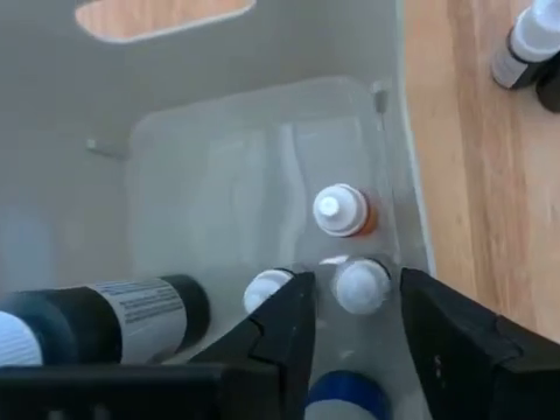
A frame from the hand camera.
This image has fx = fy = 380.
(1) I'm trying to figure out if the spot at [424, 126] or the blue-topped bottle at [345, 396] is closer to the camera. Which?
Solution: The closer one is the blue-topped bottle at [345, 396].
(2) Estimate, in the real 3D scene, the distance from the blue-topped bottle at [345, 396] to the translucent grey plastic tray at [83, 139].
Solution: Just about 14.5cm.
(3) Can you measure the light wooden table at [504, 233] to the spot at [424, 126]?
Solution: Just about 5.4cm.
(4) Does the dark-bodied labelled bottle at [119, 314] lie beyond 5cm of the camera? (Y/N)
Solution: Y
